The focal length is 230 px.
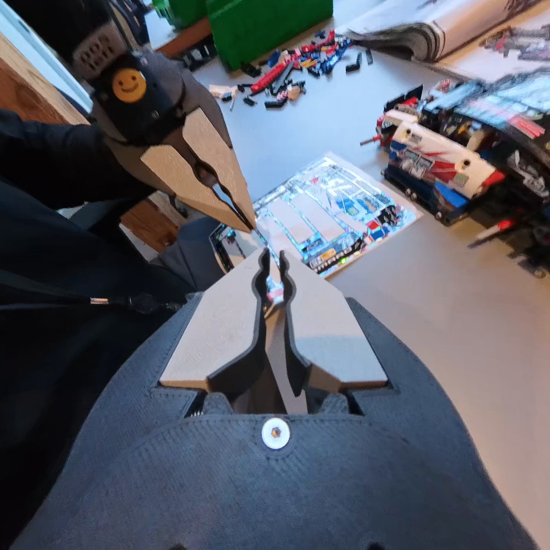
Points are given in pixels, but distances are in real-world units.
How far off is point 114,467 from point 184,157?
0.19 meters

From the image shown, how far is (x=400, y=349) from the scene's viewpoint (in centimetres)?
7.4

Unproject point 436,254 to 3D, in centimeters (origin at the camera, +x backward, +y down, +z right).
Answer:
(-19.9, -1.8, 14.0)

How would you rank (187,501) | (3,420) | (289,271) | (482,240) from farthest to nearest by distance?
(482,240), (3,420), (289,271), (187,501)

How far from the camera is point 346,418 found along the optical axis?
52 mm

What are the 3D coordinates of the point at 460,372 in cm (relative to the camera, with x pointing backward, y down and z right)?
(-15.5, 6.6, 12.5)

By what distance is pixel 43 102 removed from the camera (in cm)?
69.7

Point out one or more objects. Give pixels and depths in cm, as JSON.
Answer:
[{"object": "sheet", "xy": [351, 207], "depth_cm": 25.5}, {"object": "green bin", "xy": [261, 27], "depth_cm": 52.7}, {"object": "instruction booklet", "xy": [431, 32], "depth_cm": 29.9}]

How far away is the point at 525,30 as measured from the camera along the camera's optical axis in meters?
0.29

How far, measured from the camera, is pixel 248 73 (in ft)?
1.77

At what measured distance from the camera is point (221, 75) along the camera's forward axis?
60.9cm

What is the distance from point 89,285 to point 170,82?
206 millimetres

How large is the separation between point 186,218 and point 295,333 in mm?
1610

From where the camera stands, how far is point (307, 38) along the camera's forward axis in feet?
1.74

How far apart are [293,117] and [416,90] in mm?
189

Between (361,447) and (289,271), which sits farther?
(289,271)

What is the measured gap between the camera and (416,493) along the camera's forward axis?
0.04m

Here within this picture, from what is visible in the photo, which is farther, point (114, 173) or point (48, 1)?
point (114, 173)
